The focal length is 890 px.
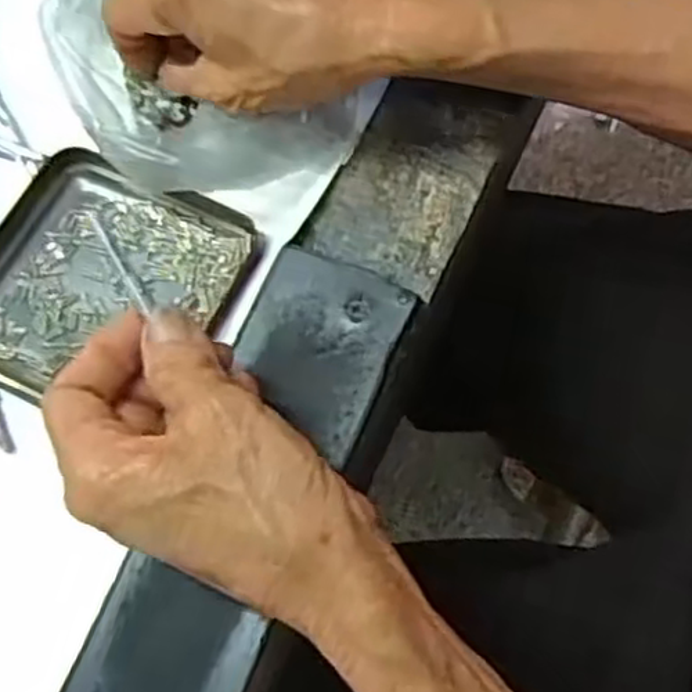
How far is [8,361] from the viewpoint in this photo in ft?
1.129

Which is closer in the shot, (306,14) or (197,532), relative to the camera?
(197,532)

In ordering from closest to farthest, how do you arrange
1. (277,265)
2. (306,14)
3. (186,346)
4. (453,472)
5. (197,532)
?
1. (197,532)
2. (186,346)
3. (306,14)
4. (277,265)
5. (453,472)

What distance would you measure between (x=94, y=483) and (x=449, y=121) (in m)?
0.207

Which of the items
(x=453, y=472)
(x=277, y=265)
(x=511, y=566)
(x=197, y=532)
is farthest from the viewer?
(x=453, y=472)

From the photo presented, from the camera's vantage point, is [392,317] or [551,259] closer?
[392,317]

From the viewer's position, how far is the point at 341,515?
0.232 metres

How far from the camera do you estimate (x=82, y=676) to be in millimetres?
294

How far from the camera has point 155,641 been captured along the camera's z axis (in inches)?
11.52

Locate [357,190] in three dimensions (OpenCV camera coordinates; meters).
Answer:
(0.005, -0.062, 0.356)

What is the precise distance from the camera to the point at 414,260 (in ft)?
1.124

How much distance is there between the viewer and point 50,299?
355mm

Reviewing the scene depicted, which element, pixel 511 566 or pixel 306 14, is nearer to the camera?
pixel 306 14

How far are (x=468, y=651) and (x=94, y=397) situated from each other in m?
0.132

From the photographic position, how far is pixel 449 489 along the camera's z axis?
96.6 centimetres

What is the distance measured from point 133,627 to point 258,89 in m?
0.188

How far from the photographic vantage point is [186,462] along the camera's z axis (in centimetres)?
23.7

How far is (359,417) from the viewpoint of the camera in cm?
31.1

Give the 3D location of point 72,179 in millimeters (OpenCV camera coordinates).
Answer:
(-110, -67, 370)

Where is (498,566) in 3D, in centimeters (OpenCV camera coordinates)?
(7.5, 10.8, 42.7)

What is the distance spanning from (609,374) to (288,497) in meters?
0.271

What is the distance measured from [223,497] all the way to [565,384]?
0.271 meters

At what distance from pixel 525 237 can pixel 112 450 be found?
11.19 inches
